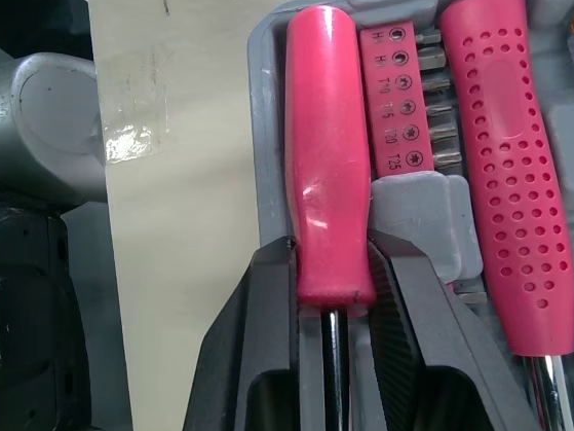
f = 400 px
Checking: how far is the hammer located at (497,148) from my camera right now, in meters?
About 0.109 m.

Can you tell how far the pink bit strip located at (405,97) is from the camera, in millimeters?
About 117 mm.

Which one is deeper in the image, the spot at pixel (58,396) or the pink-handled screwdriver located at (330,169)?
The spot at pixel (58,396).

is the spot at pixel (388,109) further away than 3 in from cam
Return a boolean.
True

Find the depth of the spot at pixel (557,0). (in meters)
About 0.112 m.

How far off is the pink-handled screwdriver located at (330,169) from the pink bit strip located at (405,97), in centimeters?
About 4.2 cm.

